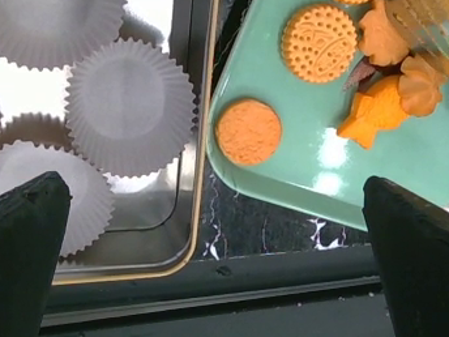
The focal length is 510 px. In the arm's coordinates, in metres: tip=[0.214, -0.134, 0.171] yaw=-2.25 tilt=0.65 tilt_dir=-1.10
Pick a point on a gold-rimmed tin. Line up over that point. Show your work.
Gold-rimmed tin: pixel (204, 60)
Where the gripper would land: (143, 83)
Offset right in the picture ≈ 0.027 m
Offset up in the picture ≈ 0.016 m
Picture right, in the arm's axes = (cos(yaw), sin(yaw)) = (cos(-2.25), sin(-2.25)) = (-0.628, -0.778)
Picture up, in the arm's axes = (-sin(yaw), cos(yaw)) = (0.778, -0.628)
Move = offset right × picture right + offset up × picture up = 0.027 × (-0.628, -0.778) + 0.016 × (0.778, -0.628) = (-0.005, -0.031) m
Goal = tip + move = (0.214, -0.134) + (-0.005, -0.031) = (0.209, -0.165) m
Distance to move = √((-0.005)² + (-0.031)²) = 0.031 m
Lined up already (within 0.02 m)? 0.031 ≥ 0.02, so no
